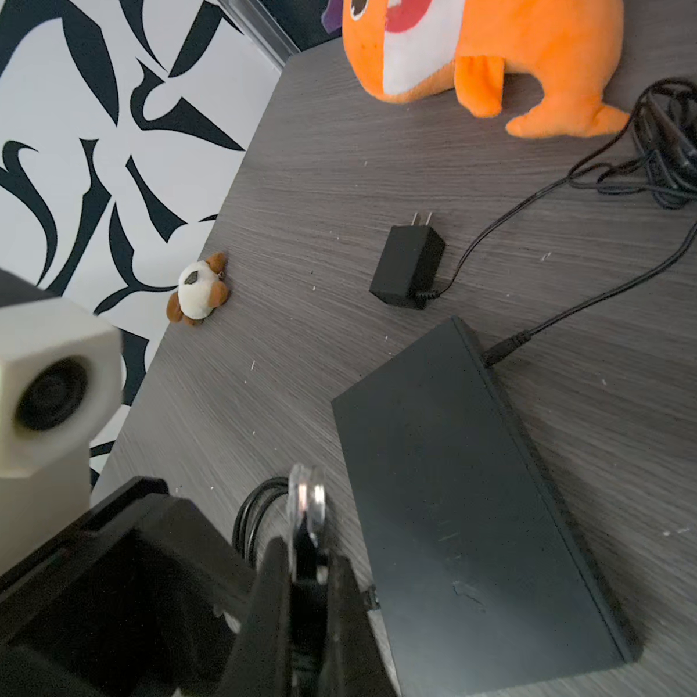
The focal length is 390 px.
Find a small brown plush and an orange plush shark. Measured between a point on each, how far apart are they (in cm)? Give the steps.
Small brown plush: at (198, 295), depth ≈ 47.7 cm
Orange plush shark: at (486, 42), depth ≈ 25.4 cm
Gap across the image ≈ 28.9 cm
Depth gap = 47.7 − 25.4 = 22.3 cm
Total distance = √(gap across the image² + depth gap²) = √(28.9² + 22.3²) = 36.5 cm
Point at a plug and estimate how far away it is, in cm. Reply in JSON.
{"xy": [306, 498], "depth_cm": 8.6}
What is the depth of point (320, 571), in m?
0.09
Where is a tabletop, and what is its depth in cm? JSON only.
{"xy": [696, 452], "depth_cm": 16.2}
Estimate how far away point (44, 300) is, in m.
0.10
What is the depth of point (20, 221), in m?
0.51
